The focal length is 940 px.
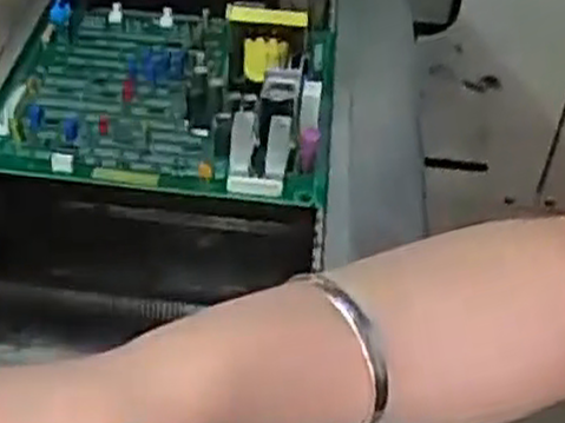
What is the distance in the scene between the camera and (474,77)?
75.9 centimetres

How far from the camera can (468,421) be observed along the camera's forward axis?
35.5 centimetres

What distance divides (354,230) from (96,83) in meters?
0.335

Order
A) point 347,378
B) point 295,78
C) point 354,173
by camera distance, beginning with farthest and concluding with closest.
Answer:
1. point 354,173
2. point 295,78
3. point 347,378

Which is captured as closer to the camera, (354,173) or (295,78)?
(295,78)

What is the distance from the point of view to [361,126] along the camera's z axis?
755mm

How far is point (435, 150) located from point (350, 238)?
0.334 ft

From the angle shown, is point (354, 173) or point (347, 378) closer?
point (347, 378)

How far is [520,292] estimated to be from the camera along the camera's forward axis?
13.99 inches

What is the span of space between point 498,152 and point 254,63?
1.108 feet

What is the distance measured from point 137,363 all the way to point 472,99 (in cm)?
54.3

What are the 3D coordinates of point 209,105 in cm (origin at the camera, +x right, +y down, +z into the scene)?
(-4.1, -5.9, 52.7)

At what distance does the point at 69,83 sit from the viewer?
0.541m

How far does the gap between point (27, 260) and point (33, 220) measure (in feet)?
0.082

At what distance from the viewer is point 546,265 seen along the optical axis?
36.7 centimetres

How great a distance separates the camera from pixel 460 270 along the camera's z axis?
0.349 m

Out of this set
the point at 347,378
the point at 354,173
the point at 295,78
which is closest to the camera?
the point at 347,378

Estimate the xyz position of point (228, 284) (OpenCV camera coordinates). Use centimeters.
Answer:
(-3.4, 4.6, 58.8)

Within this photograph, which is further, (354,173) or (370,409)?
(354,173)

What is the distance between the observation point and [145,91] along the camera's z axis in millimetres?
545

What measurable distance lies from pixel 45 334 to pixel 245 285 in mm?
132

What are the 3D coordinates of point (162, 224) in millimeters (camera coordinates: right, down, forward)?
(-74, 8, 576)

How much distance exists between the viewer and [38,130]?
50.3 cm
